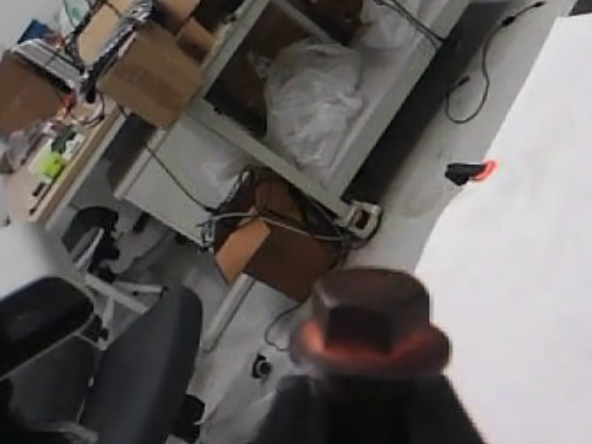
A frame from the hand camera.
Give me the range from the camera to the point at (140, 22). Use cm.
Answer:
About 205.1 centimetres.
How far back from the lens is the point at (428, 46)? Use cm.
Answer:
About 226.4 centimetres.
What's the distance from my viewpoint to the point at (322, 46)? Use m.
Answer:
About 2.438 metres.
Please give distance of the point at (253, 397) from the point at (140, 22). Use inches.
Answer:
About 40.8 inches.
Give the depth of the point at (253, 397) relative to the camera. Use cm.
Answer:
About 240.8 centimetres.
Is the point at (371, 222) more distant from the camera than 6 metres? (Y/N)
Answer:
N.
